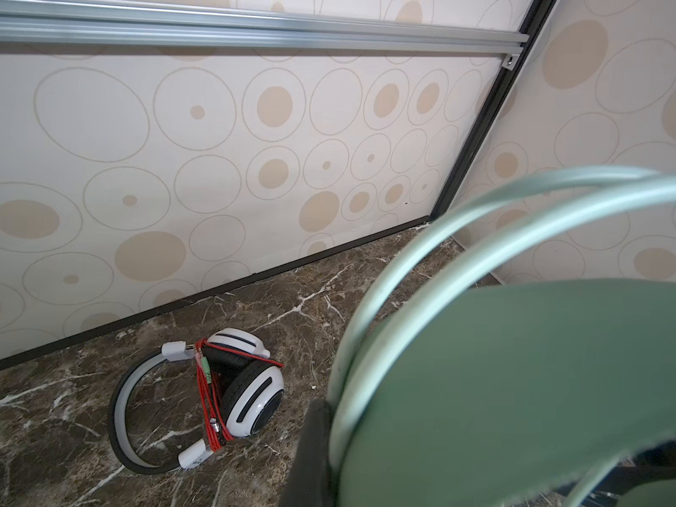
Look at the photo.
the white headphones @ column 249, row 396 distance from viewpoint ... 14.6 inches.
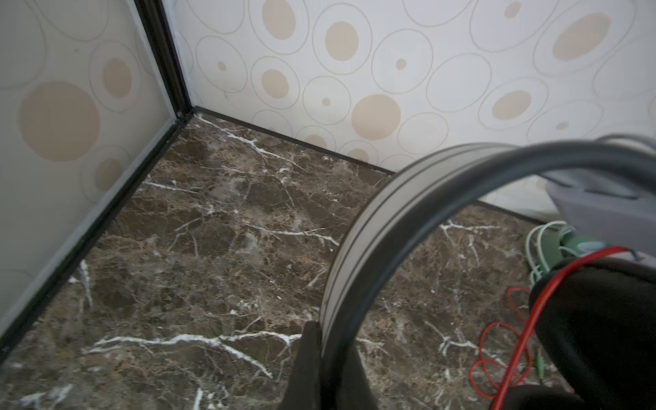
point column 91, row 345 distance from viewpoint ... 11.5 inches.
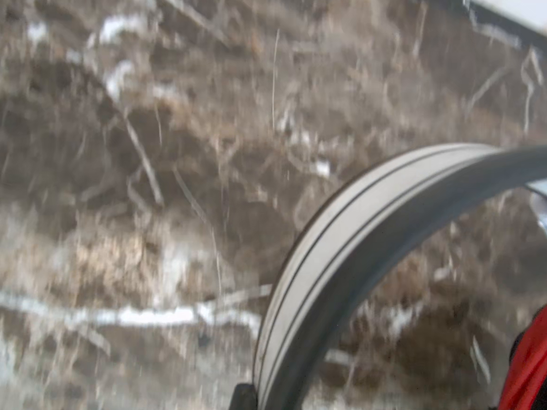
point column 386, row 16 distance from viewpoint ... 7.8 inches.
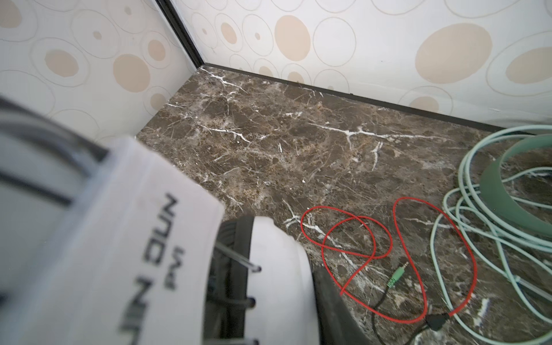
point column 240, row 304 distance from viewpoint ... 2.8 inches.
